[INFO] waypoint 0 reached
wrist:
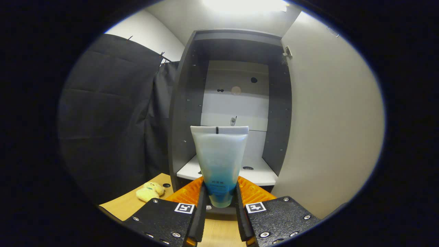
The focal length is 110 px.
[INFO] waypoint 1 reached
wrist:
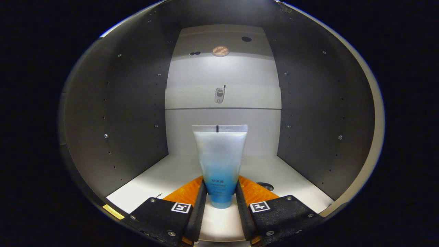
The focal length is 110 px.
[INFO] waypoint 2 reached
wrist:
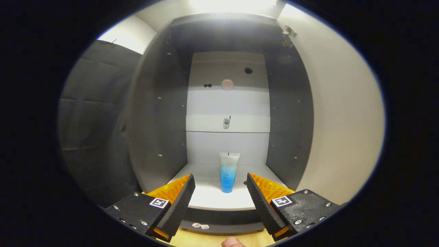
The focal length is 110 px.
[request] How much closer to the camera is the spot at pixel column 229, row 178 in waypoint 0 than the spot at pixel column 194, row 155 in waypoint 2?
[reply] 35.5cm
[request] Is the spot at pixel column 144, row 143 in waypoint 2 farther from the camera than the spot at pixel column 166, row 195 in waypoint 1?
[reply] yes
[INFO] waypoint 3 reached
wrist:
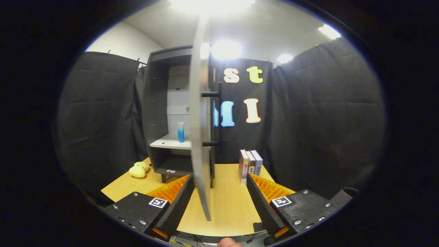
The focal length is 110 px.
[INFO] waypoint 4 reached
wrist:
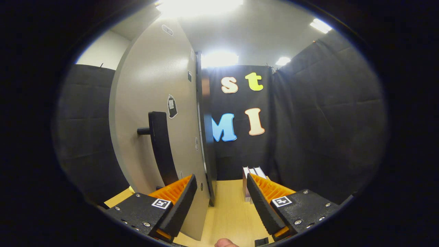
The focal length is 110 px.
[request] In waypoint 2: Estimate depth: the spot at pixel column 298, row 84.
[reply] 21.4cm
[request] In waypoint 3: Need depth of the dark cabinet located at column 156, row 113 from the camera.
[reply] 62.7cm
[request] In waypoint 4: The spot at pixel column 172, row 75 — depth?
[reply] 22.6cm
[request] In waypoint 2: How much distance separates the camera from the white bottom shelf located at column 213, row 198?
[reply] 21.6cm
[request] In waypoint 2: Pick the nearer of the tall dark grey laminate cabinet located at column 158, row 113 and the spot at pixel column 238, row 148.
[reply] the tall dark grey laminate cabinet located at column 158, row 113
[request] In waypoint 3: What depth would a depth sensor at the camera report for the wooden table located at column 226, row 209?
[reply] 42.4cm
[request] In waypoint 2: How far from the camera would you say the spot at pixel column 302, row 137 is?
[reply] 21.2cm
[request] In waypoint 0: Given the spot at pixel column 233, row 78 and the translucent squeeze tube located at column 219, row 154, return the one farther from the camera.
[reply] the spot at pixel column 233, row 78
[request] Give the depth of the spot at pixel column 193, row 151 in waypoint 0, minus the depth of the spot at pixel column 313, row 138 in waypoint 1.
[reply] 33.2cm
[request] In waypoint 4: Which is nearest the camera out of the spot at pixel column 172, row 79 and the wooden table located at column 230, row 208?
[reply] the spot at pixel column 172, row 79
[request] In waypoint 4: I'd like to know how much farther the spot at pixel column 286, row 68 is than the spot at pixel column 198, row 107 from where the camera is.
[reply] 38.7cm
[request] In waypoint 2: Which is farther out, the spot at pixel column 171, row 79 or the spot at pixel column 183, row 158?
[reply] the spot at pixel column 183, row 158
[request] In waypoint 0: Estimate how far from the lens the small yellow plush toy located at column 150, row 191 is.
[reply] 40.2cm
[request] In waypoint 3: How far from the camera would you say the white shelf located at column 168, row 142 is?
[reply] 60.1cm
